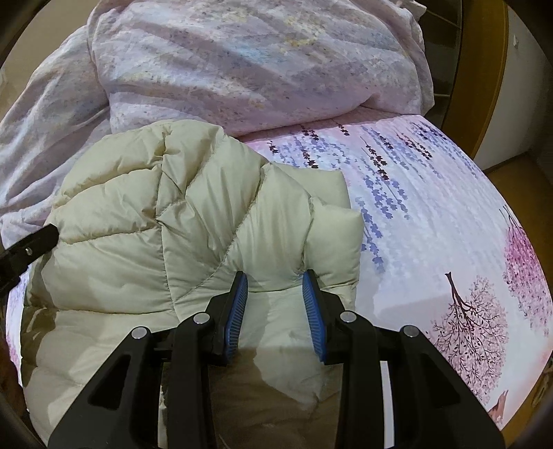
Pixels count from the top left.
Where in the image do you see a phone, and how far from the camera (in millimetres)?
not in this picture
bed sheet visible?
yes
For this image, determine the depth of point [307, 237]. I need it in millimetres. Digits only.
114
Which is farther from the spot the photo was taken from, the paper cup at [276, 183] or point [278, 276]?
not in view
